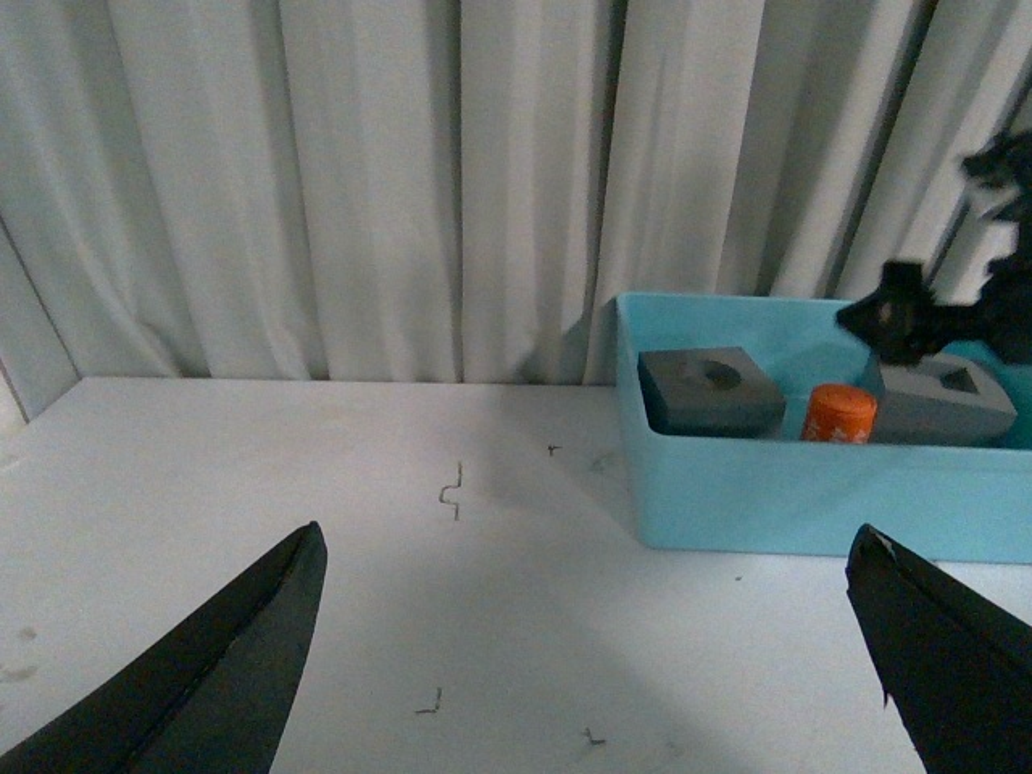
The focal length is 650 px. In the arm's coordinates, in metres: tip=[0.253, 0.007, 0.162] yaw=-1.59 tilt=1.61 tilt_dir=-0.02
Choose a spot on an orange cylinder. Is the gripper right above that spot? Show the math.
Orange cylinder: pixel (840, 411)
Spot straight below the gripper: below the picture
Error right in the picture: about 0.226 m
Error up in the picture: about 0.311 m
Picture right, in the arm's axes = (cos(yaw), sin(yaw)) = (cos(-1.59), sin(-1.59)) = (-0.019, -1.000)
Picture up, in the arm's axes = (-sin(yaw), cos(yaw)) = (1.000, -0.019)
Move = error right * picture right + error up * picture up = 0.226 * (-0.019, -1.000) + 0.311 * (1.000, -0.019) = (0.307, -0.232) m
New position = tip + move = (0.253, 0.007) + (0.307, -0.232) = (0.560, -0.225) m
Length of the move = sqrt(0.307^2 + (-0.232)^2) = 0.385 m
Lined up (within 0.02 m)? 0.385 >= 0.02, so no
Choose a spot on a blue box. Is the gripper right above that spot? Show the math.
Blue box: pixel (779, 495)
Spot straight below the gripper: below the picture
Error right in the picture: about 0.173 m
Error up in the picture: about 0.263 m
Picture right, in the arm's axes = (cos(yaw), sin(yaw)) = (cos(-1.59), sin(-1.59)) = (-0.019, -1.000)
Picture up, in the arm's axes = (-sin(yaw), cos(yaw)) = (1.000, -0.019)
Move = error right * picture right + error up * picture up = 0.173 * (-0.019, -1.000) + 0.263 * (1.000, -0.019) = (0.260, -0.178) m
New position = tip + move = (0.253, 0.007) + (0.260, -0.178) = (0.513, -0.171) m
Length of the move = sqrt(0.260^2 + (-0.178)^2) = 0.315 m
Lined up (within 0.02 m)? 0.315 >= 0.02, so no
